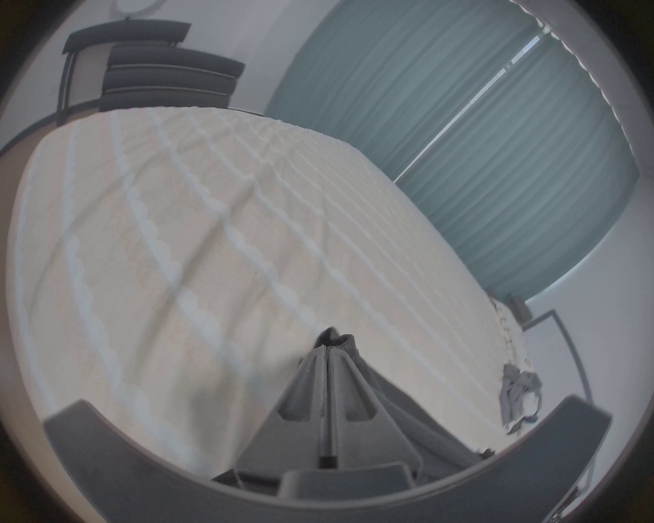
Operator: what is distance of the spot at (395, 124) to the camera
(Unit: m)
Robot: 1.19 metres
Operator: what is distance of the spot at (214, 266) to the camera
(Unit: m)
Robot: 0.14 metres
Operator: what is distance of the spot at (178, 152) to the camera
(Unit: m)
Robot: 0.18 metres
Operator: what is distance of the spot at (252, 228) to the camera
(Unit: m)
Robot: 0.19 metres
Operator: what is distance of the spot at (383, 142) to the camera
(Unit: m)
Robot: 1.30 metres
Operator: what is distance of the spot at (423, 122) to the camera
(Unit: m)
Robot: 1.08 metres
